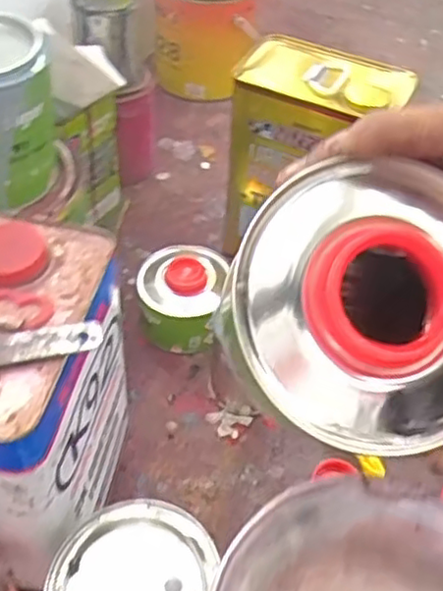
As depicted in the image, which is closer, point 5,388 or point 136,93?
point 5,388

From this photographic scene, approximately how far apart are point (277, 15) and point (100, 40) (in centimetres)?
63.6

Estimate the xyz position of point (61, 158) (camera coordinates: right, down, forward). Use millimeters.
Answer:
(-152, -131, 634)

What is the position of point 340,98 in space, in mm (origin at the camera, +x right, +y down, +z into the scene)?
(111, -185, 608)

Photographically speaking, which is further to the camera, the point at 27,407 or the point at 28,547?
the point at 28,547

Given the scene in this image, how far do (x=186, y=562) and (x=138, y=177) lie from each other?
537 millimetres

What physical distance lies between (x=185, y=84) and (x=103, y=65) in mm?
284

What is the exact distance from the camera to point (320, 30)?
4.285 ft

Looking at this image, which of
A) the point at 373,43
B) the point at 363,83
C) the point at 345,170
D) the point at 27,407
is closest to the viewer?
the point at 345,170

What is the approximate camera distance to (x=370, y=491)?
0.237 meters

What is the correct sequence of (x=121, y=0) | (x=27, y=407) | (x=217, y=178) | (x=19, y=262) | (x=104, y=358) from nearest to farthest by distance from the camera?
1. (x=27, y=407)
2. (x=19, y=262)
3. (x=104, y=358)
4. (x=121, y=0)
5. (x=217, y=178)

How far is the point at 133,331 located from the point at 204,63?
1.562 ft

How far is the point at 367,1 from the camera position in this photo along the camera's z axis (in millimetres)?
1341

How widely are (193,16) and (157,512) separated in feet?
2.395

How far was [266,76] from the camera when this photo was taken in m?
0.621

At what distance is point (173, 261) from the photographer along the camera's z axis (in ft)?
2.279

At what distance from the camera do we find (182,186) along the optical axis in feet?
2.958

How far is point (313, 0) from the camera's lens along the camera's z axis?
132.1 cm

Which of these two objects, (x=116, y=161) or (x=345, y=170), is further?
(x=116, y=161)

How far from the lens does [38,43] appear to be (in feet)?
1.762

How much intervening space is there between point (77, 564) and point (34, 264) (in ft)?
0.639

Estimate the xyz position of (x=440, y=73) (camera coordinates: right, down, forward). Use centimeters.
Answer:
(37.7, -38.2, 110.2)

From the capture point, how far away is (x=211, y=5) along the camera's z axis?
92.2cm
